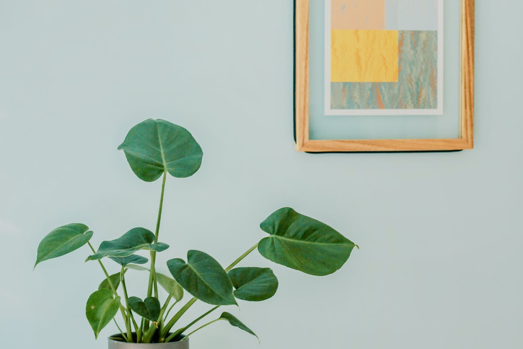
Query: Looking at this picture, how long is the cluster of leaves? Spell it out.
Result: fifty-three centimetres
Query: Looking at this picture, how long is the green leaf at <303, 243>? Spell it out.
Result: sixteen centimetres
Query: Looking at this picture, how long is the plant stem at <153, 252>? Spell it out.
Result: twenty-eight centimetres
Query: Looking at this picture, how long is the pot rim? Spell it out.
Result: fourteen centimetres
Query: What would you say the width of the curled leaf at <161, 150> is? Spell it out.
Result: fourteen centimetres
